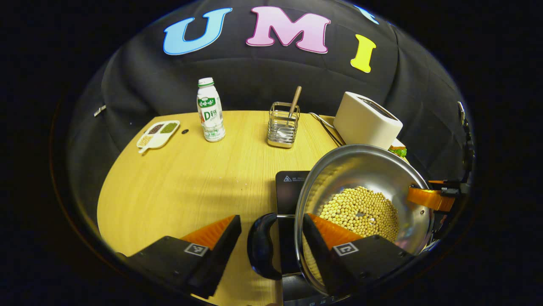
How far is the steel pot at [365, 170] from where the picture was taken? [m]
About 0.208 meters.
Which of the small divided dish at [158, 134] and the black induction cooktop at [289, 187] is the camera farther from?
The small divided dish.
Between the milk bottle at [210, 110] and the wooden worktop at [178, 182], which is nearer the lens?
The wooden worktop.
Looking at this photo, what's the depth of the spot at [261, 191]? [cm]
About 26.1 centimeters.
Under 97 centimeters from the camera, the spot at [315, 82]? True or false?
True.
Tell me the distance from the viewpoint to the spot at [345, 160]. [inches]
About 7.5 inches.
